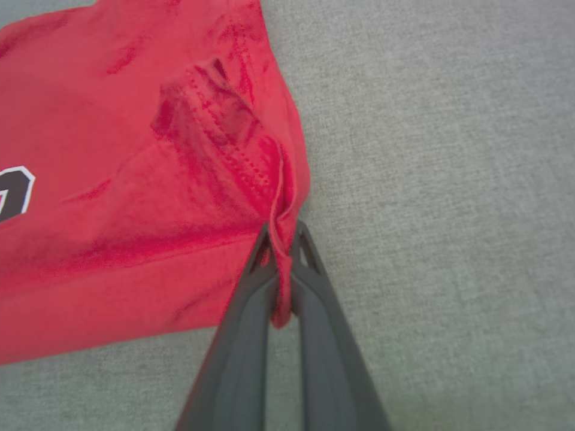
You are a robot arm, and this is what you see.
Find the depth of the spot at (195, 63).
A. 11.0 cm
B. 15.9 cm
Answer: B
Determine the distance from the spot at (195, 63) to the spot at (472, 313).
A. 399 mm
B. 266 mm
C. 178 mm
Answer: C
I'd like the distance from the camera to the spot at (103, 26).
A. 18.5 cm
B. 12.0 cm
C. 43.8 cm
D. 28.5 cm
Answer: A
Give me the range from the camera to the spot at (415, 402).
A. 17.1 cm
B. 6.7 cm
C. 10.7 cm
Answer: C
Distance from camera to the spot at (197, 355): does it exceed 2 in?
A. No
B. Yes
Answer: B
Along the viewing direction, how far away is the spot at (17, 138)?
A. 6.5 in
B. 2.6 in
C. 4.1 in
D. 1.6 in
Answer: A
